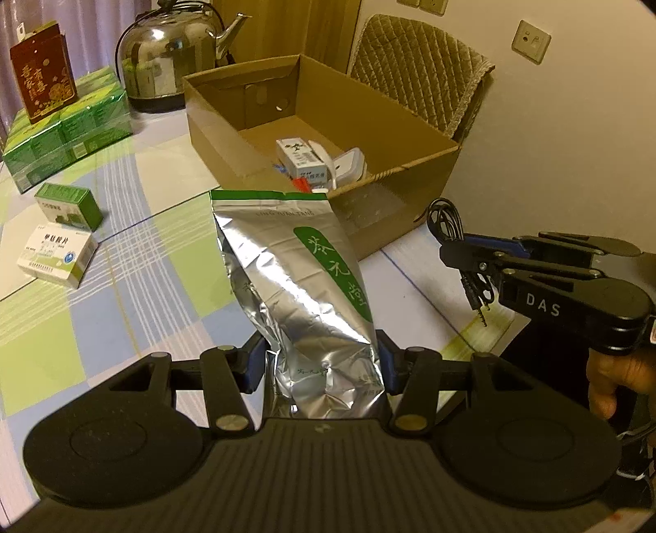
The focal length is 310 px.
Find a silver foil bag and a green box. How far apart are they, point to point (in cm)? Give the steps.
Silver foil bag: at (290, 261), depth: about 13.4 cm
Green box: at (64, 204), depth: about 28.6 cm
Offset across the image: about 32.8 cm
Depth offset = 28.6 - 13.4 = 15.2 cm
Straight-line distance = sqrt(offset across the image^2 + depth offset^2) = sqrt(32.8^2 + 15.2^2) = 36.2 cm
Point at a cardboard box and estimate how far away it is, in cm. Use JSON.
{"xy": [242, 106], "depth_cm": 45.2}
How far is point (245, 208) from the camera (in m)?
0.144
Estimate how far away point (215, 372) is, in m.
0.083
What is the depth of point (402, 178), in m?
0.271
